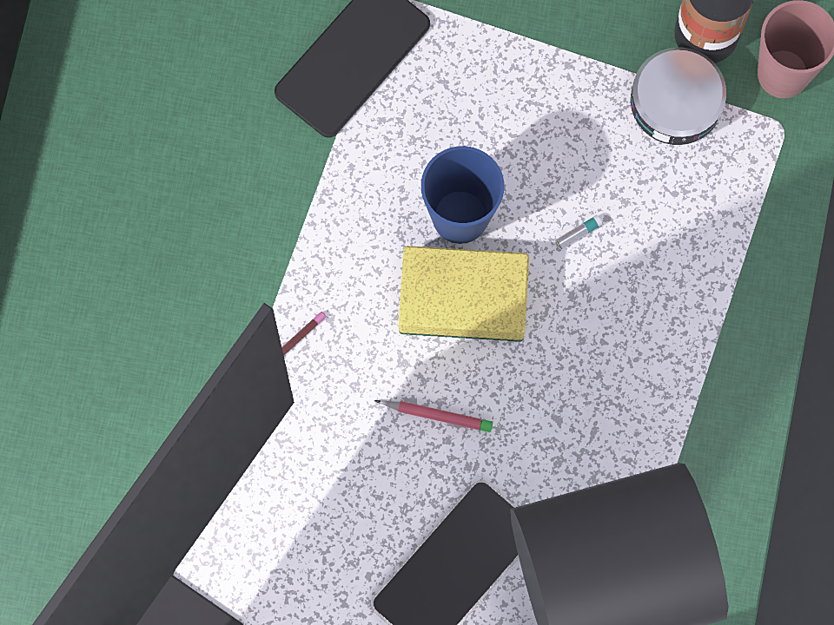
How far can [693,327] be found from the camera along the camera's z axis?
2.319 metres

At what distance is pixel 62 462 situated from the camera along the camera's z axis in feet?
7.516

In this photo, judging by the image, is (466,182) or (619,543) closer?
(619,543)

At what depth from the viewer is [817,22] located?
2.299 m

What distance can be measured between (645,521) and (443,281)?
67.5 cm

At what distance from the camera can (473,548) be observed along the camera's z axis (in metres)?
2.265

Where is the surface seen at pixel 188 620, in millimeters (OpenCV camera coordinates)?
(-200, 269, 2248)

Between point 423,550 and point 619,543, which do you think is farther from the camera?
point 423,550

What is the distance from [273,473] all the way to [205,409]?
46.2cm

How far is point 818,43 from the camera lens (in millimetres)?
2322

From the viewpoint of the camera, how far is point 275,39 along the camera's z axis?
2.381m

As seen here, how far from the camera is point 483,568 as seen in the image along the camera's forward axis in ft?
7.418

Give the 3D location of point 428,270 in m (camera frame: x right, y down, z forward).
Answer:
(0.010, -0.037, 2.291)

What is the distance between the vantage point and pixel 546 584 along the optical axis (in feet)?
5.355

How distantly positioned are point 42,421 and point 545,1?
60.2 cm

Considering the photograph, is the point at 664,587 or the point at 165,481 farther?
the point at 165,481

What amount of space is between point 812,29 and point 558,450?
17.40 inches
